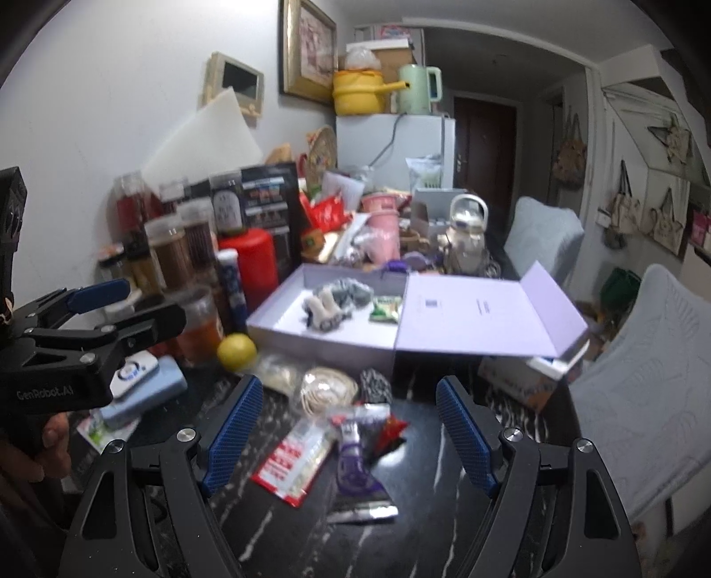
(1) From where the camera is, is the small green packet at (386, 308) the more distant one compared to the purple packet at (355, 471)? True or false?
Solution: true
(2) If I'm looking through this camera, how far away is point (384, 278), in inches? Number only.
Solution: 20.6
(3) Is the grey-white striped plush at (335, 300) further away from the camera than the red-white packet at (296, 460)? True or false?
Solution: true
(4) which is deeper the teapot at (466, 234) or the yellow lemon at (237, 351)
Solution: teapot
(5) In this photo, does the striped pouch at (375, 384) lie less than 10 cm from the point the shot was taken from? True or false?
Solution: false
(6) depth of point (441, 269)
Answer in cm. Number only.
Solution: 58.0
